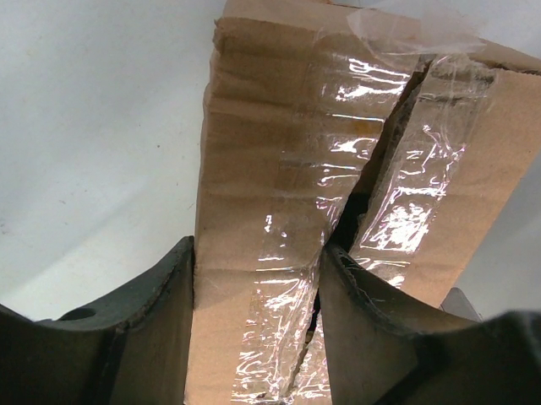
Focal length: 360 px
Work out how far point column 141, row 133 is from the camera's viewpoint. The depth is 8.5 inches.
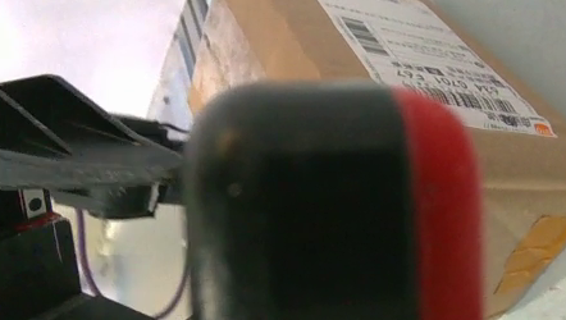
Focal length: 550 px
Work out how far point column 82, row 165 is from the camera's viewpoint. The depth is 7.4 inches.
